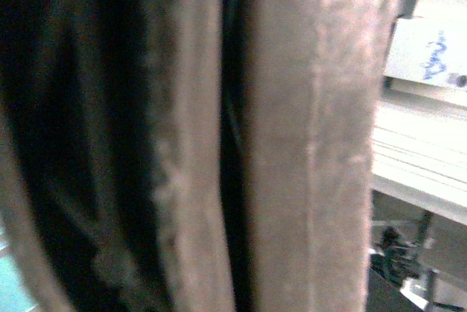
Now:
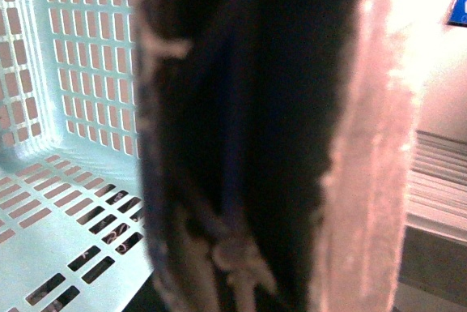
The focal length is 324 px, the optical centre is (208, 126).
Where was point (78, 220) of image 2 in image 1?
out of view
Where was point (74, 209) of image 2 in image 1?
out of view
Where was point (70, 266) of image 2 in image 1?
out of view
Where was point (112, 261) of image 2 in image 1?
out of view
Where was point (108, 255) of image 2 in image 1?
out of view
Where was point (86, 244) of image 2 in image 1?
out of view
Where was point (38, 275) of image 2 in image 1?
out of view
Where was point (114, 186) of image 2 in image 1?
out of view
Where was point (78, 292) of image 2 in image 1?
out of view
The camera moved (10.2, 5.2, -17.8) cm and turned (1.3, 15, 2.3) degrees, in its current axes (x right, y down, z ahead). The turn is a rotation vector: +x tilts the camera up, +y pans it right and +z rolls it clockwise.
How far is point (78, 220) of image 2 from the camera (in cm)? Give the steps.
Same point in image 1: out of view, so can't triangulate
Estimated depth ≈ 26.2 cm
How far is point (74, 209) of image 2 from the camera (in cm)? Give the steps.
Same point in image 1: out of view, so can't triangulate
Estimated depth ≈ 27.2 cm
